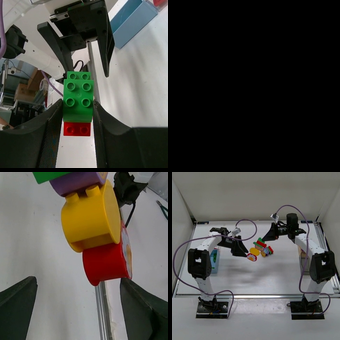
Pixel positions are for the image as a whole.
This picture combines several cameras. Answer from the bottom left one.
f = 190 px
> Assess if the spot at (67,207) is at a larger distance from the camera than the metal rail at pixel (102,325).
no
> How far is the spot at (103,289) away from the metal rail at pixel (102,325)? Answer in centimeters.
8.6
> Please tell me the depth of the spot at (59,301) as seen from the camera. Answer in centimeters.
36.5
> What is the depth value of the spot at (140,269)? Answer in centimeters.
58.6
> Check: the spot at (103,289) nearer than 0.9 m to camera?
yes
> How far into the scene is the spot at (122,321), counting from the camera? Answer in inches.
17.2
